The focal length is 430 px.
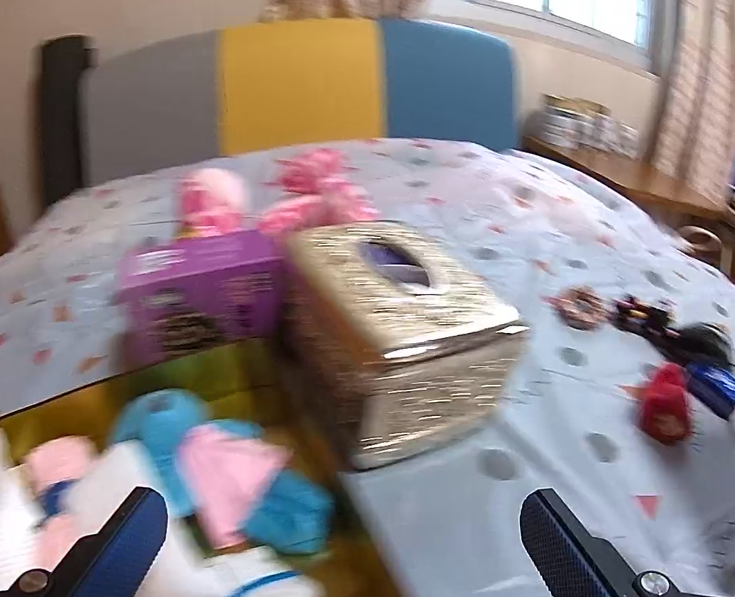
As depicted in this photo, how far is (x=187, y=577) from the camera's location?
0.463ft

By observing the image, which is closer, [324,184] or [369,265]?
[369,265]

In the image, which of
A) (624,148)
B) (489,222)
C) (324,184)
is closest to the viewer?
(324,184)

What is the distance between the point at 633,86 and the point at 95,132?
1796 millimetres

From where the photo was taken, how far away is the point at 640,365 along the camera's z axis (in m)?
0.378

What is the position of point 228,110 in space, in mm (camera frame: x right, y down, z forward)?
(-313, -453, 893)

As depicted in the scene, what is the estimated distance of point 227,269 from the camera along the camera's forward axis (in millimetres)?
287

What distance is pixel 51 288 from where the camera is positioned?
445 mm

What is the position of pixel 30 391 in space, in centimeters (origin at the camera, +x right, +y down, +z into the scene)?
(-32.2, 7.5, 30.5)

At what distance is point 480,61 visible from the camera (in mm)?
960

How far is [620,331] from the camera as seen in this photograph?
426 mm

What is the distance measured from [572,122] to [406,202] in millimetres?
898

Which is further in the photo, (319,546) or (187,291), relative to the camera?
(187,291)

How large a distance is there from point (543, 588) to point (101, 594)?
23.4 cm

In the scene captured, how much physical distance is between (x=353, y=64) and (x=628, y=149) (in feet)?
3.554

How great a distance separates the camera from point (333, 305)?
0.252 metres

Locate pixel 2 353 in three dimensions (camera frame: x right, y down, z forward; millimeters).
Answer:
(-412, 43, 348)

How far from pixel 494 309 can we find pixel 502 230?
367 millimetres

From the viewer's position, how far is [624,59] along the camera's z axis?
125.7 cm

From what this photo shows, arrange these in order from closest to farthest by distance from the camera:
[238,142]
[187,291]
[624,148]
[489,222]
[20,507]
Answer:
1. [20,507]
2. [187,291]
3. [489,222]
4. [238,142]
5. [624,148]

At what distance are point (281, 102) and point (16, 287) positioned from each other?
0.691m

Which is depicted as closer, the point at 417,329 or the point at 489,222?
the point at 417,329

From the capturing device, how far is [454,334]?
0.765 feet
